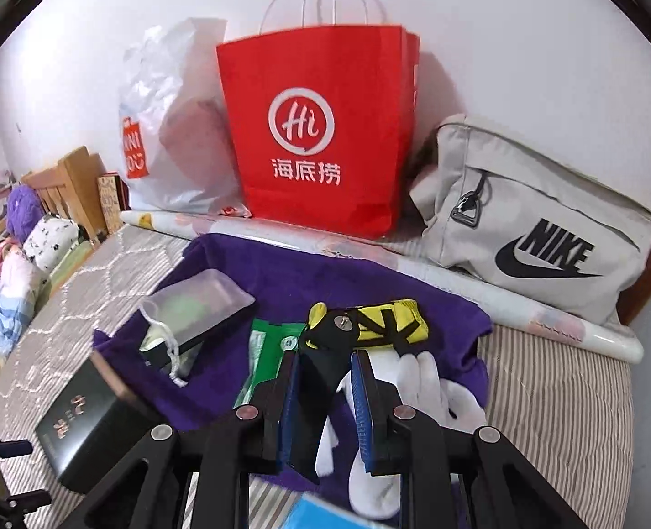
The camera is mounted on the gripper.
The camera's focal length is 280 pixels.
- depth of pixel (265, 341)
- Depth: 255 mm.
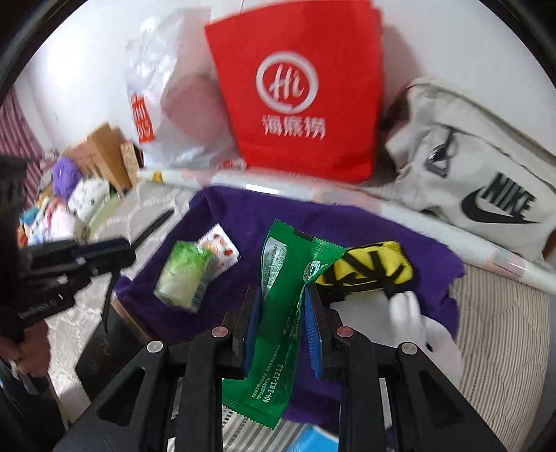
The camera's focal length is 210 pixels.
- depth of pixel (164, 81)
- Depth: 229 mm.
